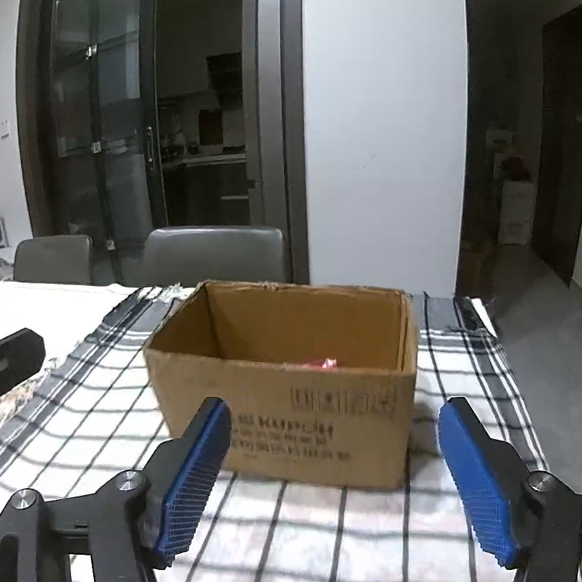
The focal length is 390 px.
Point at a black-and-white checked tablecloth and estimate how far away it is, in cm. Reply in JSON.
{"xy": [303, 570], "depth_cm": 27.1}
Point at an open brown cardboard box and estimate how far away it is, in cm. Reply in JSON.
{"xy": [317, 431], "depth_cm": 31.6}
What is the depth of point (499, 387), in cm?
48.7
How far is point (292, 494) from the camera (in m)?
0.348
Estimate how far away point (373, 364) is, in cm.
45.2
